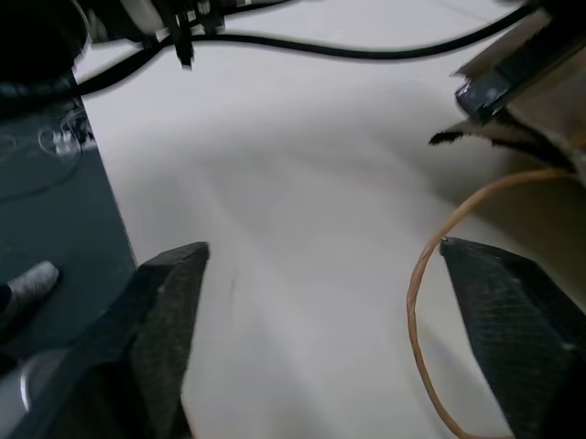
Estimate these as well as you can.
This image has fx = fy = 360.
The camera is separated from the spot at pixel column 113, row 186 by 9.3 inches.
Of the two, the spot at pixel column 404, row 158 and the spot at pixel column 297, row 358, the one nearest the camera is the spot at pixel column 297, row 358.
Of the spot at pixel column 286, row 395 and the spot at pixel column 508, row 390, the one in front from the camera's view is the spot at pixel column 508, row 390.
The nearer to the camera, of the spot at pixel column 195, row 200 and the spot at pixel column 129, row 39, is the spot at pixel column 129, row 39.
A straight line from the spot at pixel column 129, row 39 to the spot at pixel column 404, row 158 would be 6.1 inches long.
